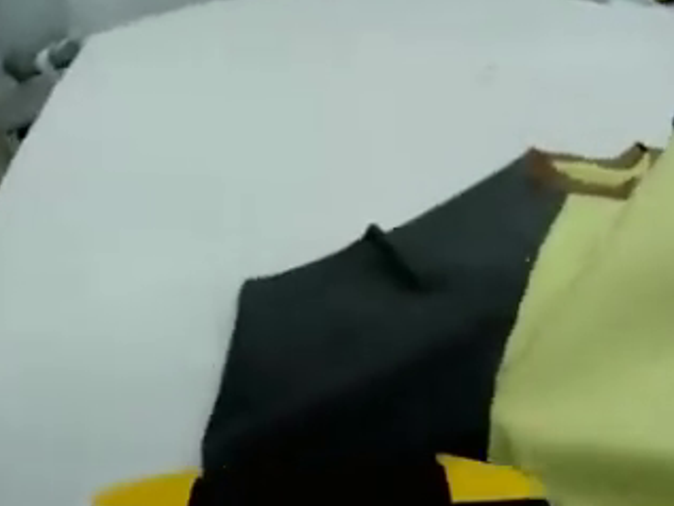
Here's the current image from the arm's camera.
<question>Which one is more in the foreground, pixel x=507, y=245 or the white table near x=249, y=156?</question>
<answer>I'd say pixel x=507, y=245.</answer>
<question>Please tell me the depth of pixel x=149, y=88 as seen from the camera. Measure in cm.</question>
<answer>Its depth is about 45.1 centimeters.</answer>
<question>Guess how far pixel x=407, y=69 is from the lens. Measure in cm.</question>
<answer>That's 42.4 centimeters.</answer>
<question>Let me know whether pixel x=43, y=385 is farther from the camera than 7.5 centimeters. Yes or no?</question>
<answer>yes</answer>
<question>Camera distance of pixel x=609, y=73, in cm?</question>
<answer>The depth is 43.3 centimeters.</answer>
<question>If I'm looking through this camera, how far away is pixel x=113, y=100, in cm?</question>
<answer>Somewhere near 43.9 centimeters.</answer>
